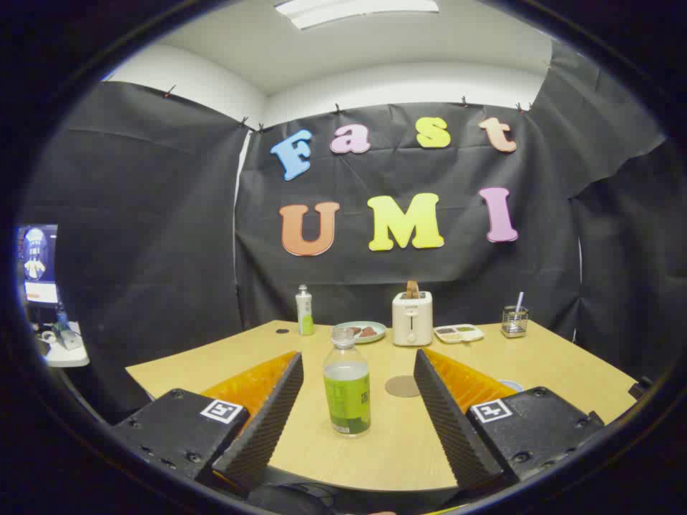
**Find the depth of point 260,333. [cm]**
Around 78.9 cm.

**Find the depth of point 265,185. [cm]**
Around 116.7 cm.

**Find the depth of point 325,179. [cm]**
Around 108.2 cm.

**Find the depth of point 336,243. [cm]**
Around 103.0 cm.

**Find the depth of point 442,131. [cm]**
Around 94.0 cm.

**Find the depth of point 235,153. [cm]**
Around 114.6 cm.

